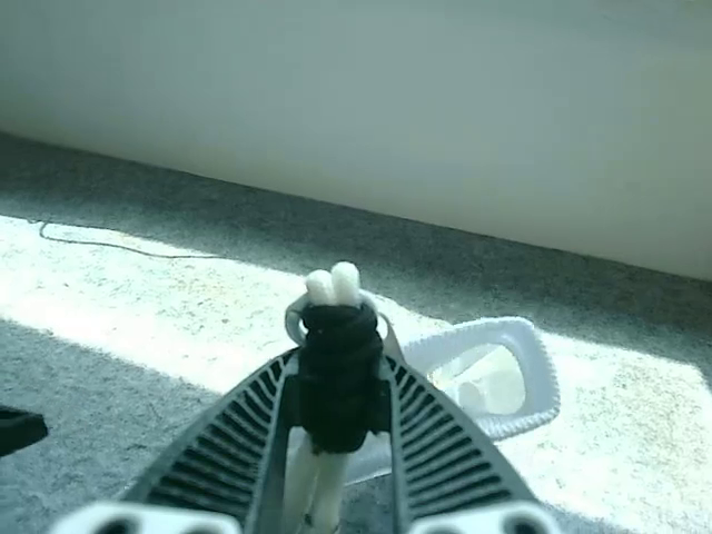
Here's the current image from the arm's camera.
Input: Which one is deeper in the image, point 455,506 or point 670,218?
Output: point 670,218
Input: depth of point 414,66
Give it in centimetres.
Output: approx. 43.6 centimeters
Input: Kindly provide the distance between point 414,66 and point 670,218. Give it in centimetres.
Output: approx. 27.4 centimeters
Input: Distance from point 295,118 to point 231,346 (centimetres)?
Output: approx. 24.3 centimeters
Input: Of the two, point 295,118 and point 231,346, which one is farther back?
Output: point 295,118
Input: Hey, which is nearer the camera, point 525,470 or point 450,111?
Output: point 525,470
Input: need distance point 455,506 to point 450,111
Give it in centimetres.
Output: approx. 41.9 centimeters
